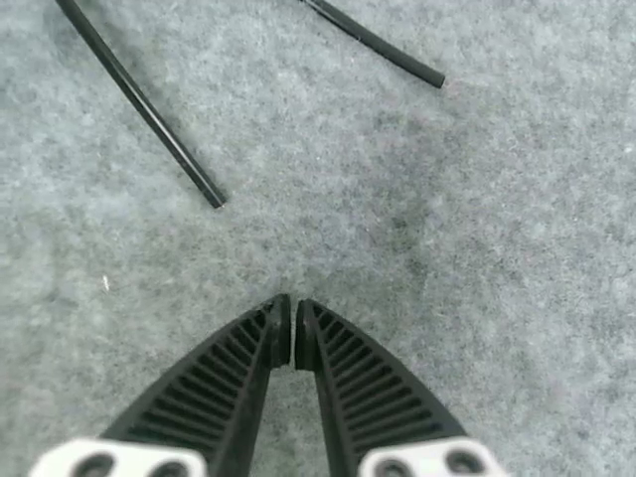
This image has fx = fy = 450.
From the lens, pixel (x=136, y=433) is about 8 centimetres away.
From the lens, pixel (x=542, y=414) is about 17 centimetres away.
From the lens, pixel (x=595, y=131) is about 19 centimetres away.
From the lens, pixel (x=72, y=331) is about 13 centimetres away.
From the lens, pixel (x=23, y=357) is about 12 centimetres away.
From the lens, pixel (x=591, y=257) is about 18 centimetres away.
